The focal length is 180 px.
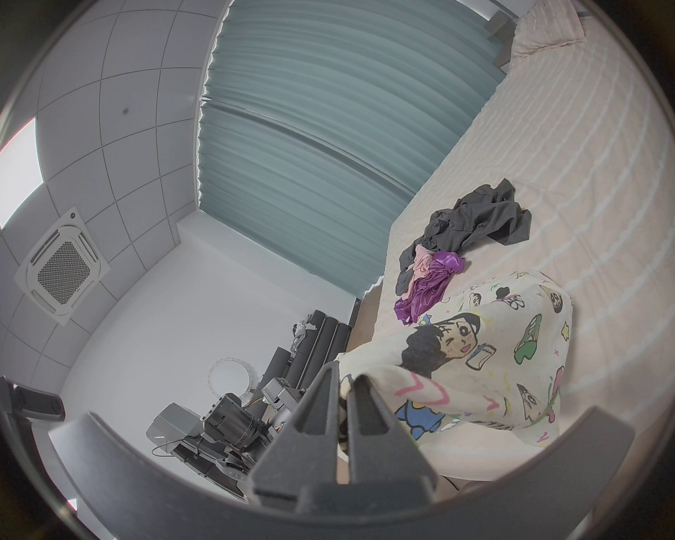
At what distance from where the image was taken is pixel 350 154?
1416 mm

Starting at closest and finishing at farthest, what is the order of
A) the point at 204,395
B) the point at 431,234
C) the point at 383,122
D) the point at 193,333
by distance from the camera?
the point at 431,234 < the point at 383,122 < the point at 204,395 < the point at 193,333

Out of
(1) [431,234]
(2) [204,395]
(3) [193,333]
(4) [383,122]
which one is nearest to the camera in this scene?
(1) [431,234]

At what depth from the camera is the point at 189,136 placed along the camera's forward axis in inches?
58.54

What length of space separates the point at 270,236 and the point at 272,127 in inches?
52.77

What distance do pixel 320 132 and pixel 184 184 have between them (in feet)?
6.503

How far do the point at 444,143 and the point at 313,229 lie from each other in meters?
1.578

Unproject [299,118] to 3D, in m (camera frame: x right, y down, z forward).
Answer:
(-0.333, -1.339, 1.305)

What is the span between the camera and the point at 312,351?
6.377 ft

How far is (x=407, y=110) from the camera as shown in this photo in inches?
41.85

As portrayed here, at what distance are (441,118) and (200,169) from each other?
2.811m

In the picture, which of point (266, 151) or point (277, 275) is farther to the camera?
point (277, 275)

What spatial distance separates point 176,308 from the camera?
6.012ft

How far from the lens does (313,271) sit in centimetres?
253.9

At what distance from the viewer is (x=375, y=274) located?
228.8 cm

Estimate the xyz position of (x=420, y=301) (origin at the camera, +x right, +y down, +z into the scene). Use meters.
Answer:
(0.256, 0.095, 0.521)

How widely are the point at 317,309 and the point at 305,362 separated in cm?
68.8

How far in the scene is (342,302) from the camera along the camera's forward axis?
8.238 feet

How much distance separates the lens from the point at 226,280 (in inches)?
92.53

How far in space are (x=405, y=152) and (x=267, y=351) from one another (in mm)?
2569

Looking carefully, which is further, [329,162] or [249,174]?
[249,174]

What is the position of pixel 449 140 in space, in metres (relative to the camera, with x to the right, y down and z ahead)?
(0.895, -1.023, 1.105)

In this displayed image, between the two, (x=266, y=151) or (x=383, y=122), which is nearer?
(x=383, y=122)
